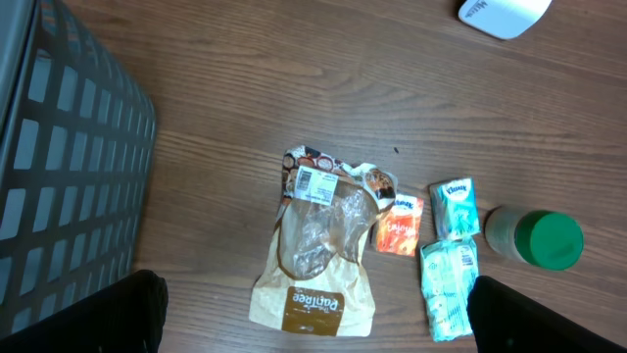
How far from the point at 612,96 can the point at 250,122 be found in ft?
1.69

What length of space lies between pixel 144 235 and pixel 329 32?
35.0 cm

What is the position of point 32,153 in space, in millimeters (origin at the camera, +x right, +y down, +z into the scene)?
(-155, -13, 173)

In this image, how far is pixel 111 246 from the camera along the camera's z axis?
308 mm

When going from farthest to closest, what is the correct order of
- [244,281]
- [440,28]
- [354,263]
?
[440,28], [244,281], [354,263]

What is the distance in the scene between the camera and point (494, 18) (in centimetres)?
40.5

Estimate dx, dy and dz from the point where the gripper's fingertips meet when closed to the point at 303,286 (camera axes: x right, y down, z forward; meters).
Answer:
(-0.013, 0.095, 0.278)

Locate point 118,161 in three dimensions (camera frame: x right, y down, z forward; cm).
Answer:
(-18.2, -1.5, 29.1)

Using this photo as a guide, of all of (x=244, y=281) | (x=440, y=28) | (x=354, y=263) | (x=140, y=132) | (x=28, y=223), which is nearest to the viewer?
(x=28, y=223)

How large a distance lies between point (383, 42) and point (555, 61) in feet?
0.83

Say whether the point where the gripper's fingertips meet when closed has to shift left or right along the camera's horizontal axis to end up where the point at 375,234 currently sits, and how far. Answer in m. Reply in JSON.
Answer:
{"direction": "right", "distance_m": 0.076}

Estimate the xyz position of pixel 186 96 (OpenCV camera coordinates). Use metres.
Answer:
(-0.161, -0.102, 0.398)

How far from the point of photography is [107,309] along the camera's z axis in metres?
0.07

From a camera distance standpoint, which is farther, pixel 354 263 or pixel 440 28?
pixel 440 28

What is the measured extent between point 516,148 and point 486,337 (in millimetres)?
431

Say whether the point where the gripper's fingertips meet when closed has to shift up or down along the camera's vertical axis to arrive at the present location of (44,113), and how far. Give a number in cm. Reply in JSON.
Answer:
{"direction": "up", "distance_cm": 7.0}

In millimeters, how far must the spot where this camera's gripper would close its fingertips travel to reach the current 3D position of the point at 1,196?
167

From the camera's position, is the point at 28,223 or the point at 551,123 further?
the point at 551,123

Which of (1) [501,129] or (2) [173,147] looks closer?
(2) [173,147]

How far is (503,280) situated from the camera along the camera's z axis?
43.7 centimetres

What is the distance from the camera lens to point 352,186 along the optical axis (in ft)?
1.23

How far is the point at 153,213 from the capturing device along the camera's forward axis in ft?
1.29

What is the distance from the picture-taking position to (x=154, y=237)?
1.291 ft

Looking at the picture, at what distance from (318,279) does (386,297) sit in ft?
0.35

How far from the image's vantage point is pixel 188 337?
1.301ft

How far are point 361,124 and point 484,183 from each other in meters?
0.19

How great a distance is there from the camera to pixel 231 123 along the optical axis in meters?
0.40
